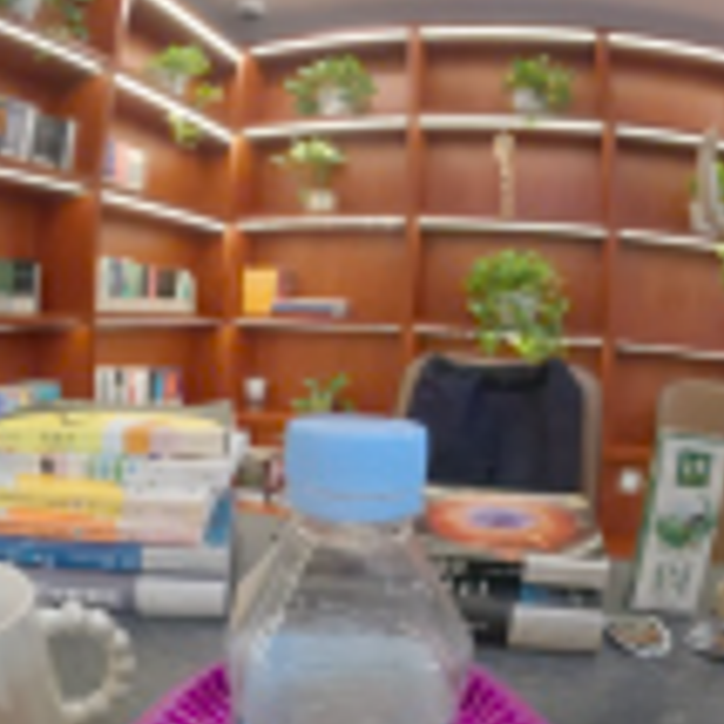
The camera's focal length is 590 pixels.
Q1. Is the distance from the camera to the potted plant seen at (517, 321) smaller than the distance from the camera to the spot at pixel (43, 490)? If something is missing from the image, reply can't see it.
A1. no

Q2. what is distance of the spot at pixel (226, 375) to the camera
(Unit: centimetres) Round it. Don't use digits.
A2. two hundred fifty-four centimetres

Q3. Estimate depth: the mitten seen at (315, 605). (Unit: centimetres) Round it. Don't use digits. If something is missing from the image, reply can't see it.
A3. can't see it

